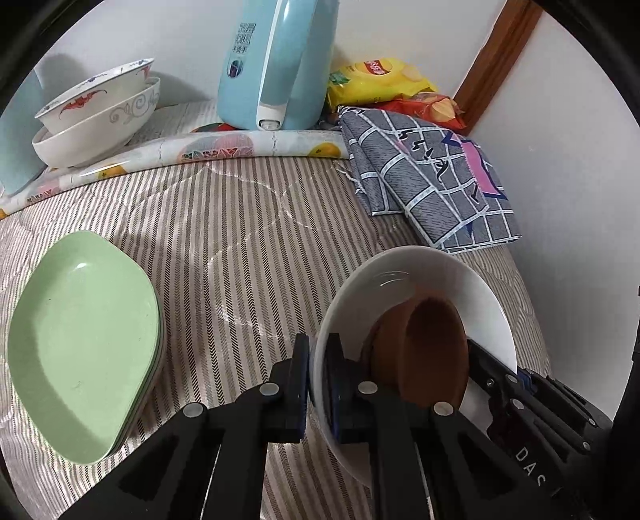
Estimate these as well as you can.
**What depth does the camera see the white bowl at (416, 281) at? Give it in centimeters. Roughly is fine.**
13 cm

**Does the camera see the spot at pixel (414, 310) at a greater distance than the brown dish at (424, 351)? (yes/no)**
no

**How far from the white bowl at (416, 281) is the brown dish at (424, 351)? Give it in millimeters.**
40 mm

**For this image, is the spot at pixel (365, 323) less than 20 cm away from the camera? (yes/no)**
yes

